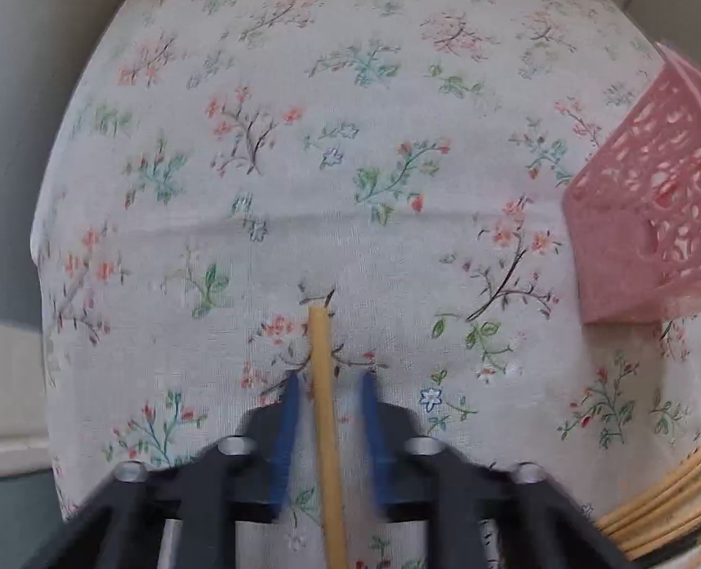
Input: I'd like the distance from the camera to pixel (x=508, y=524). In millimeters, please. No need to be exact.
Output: Pixel (x=508, y=524) is at a depth of 63 mm.
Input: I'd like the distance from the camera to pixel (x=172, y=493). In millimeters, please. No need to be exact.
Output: Pixel (x=172, y=493) is at a depth of 63 mm.
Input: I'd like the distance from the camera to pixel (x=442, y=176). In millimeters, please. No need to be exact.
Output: Pixel (x=442, y=176) is at a depth of 171 mm.
